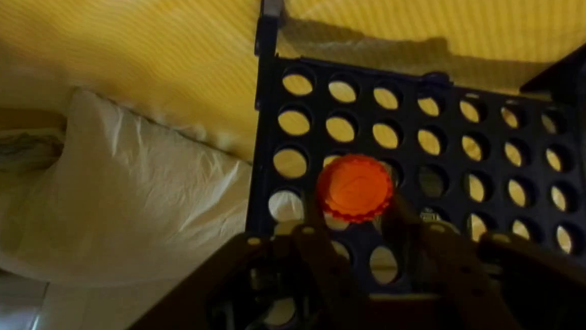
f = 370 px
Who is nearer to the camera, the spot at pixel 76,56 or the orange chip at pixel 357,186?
Weighing the spot at pixel 76,56 against the orange chip at pixel 357,186 for camera distance, the nearer is the orange chip at pixel 357,186.
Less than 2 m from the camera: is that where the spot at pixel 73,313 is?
yes
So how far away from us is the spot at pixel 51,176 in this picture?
The spot at pixel 51,176 lies at roughly 509 mm from the camera.
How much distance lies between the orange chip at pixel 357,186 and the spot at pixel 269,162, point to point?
A straight line from the orange chip at pixel 357,186 to the spot at pixel 269,162 would be 105 mm long.
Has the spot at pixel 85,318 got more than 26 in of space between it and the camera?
yes
